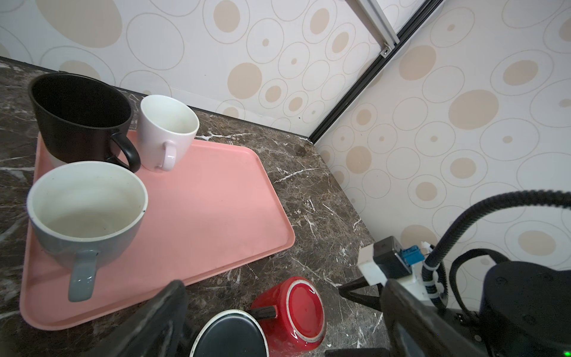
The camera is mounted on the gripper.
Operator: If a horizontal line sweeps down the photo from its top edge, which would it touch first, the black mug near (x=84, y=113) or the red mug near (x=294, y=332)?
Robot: the black mug
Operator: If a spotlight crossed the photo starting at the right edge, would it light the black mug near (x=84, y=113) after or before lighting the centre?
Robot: after
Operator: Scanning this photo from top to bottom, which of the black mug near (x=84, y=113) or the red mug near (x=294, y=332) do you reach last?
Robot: the red mug
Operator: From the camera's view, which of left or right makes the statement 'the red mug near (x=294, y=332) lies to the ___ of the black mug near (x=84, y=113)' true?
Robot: right
